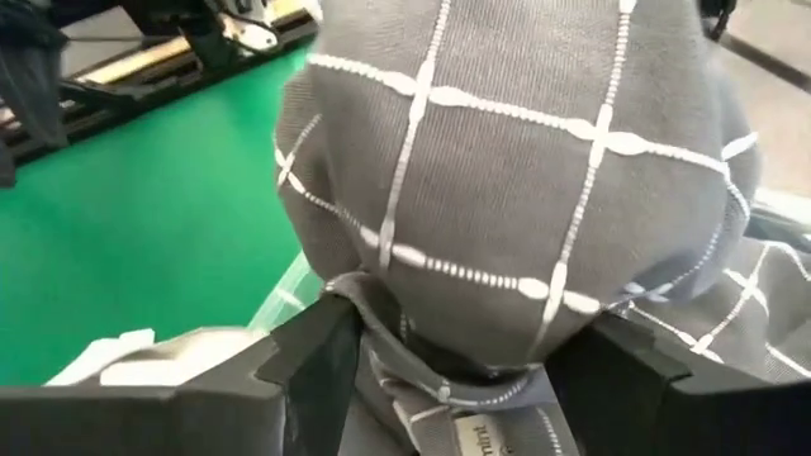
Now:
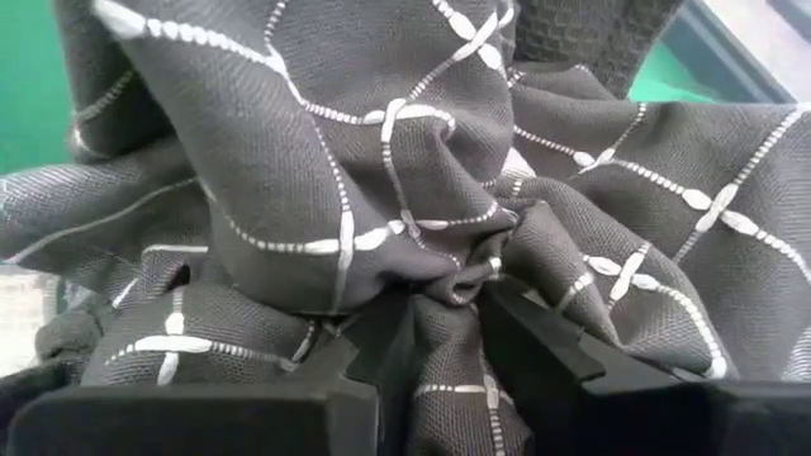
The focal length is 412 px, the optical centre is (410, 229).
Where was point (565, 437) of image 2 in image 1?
on the gripper
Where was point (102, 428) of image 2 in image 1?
on the gripper
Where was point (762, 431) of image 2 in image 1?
on the gripper
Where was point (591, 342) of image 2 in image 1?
on the gripper
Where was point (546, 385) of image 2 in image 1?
on the gripper
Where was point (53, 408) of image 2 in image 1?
on the gripper
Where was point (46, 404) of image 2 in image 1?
on the gripper
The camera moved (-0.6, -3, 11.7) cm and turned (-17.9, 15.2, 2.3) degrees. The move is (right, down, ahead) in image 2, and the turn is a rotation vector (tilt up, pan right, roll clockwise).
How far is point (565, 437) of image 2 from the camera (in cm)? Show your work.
Match in image 1: it moves with the camera, so can't triangulate
Estimated depth ~ 6.9 cm
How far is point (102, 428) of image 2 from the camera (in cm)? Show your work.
Match in image 1: it moves with the camera, so can't triangulate
Estimated depth ~ 3.4 cm
